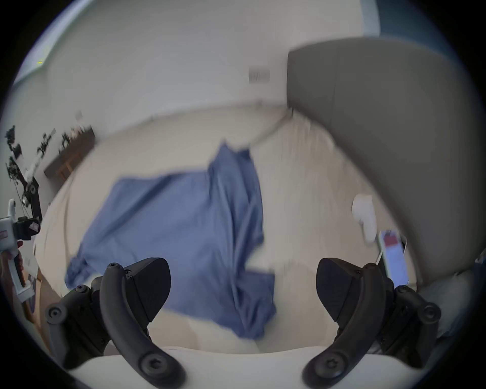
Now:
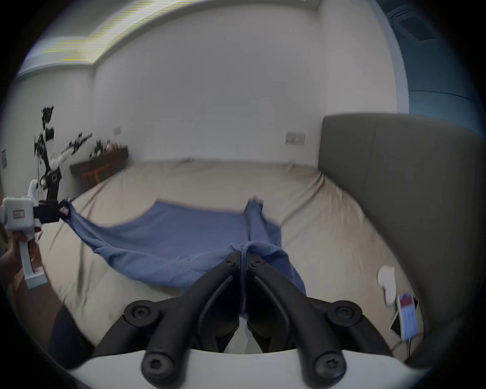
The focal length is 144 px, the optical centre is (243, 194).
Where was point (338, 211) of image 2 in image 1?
[305, 138]
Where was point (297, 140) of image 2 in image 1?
[261, 76]
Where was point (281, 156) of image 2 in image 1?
[246, 94]
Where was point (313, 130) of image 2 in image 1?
[278, 65]
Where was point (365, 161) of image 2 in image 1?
[331, 87]
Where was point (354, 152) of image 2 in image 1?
[320, 80]
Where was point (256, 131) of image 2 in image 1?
[216, 73]
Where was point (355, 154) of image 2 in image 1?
[321, 82]
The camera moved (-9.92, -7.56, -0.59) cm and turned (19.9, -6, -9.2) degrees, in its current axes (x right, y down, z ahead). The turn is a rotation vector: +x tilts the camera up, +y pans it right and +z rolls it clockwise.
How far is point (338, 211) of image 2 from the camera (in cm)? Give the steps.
In image 1: (305, 138)
Lens distortion: too large to triangulate
Estimated depth ~ 59.2 cm
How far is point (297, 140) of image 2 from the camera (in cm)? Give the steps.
In image 1: (261, 76)
Lens distortion: too large to triangulate
Estimated depth ~ 118.8 cm
